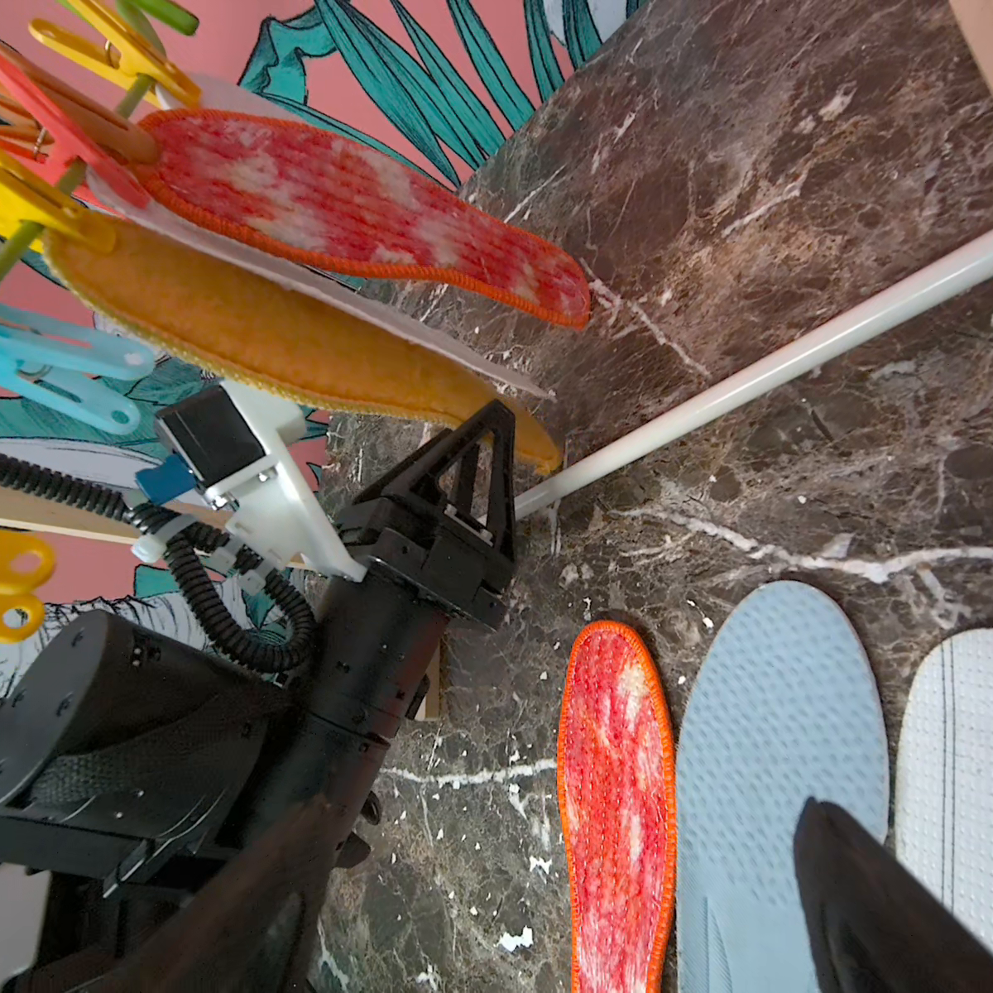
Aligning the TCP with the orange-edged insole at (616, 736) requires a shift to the right.
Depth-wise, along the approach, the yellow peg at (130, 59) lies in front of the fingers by 20.1 cm.
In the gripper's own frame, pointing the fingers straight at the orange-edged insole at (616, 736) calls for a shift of 2.9 cm to the right and 13.3 cm down.
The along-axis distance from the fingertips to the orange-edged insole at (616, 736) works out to 14.2 cm.
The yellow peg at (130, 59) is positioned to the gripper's left.
